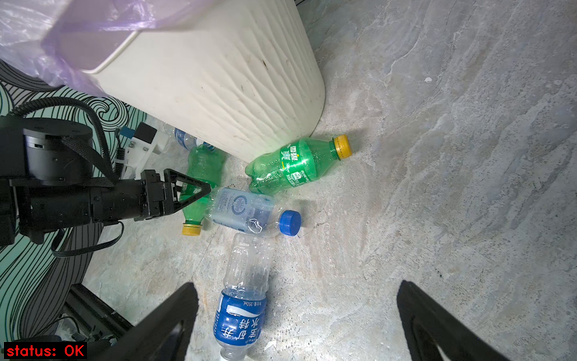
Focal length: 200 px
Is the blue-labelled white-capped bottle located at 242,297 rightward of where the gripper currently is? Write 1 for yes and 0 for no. 0
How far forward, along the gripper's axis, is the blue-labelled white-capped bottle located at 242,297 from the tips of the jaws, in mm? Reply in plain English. About 104 millimeters, forward only.
